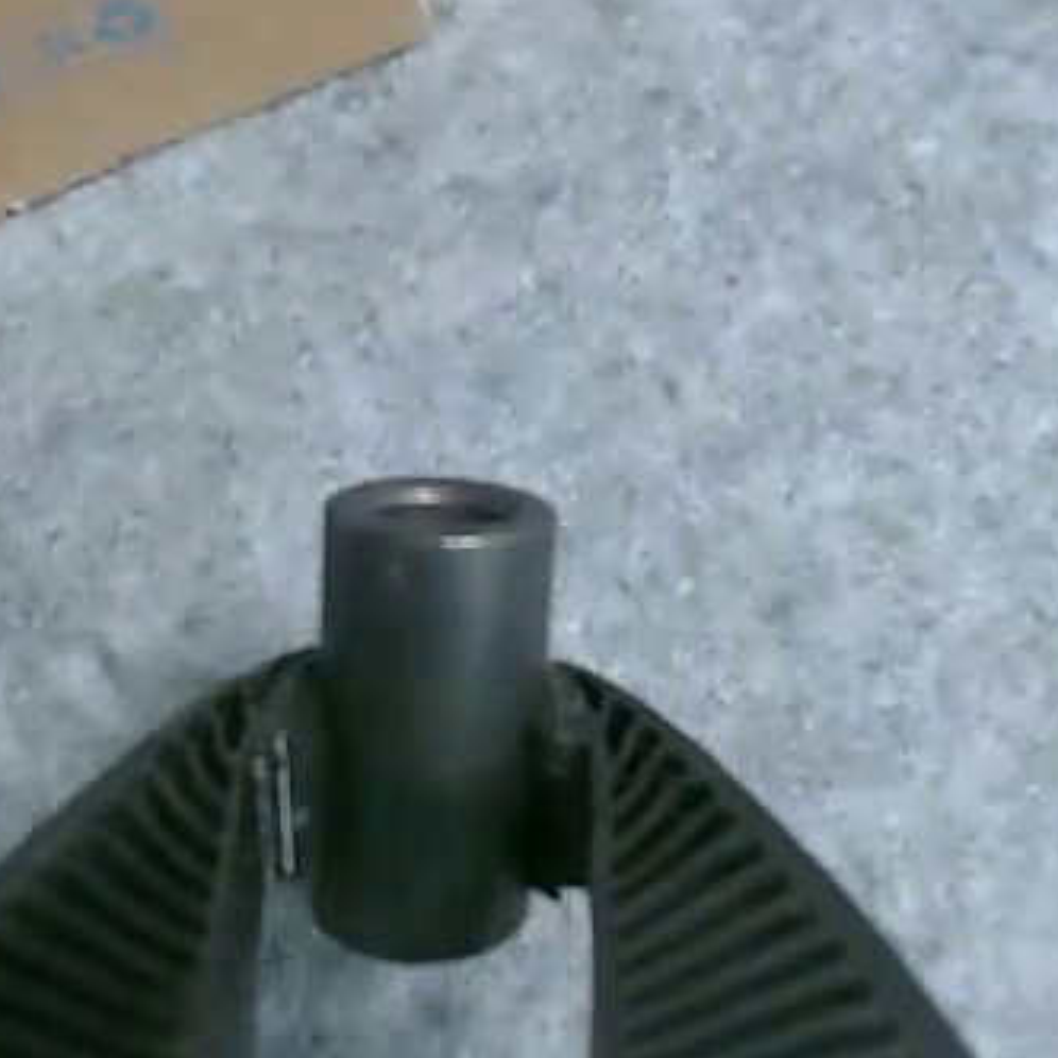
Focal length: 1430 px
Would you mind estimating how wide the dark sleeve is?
1.7 cm.
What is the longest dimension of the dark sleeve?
3.8 cm.
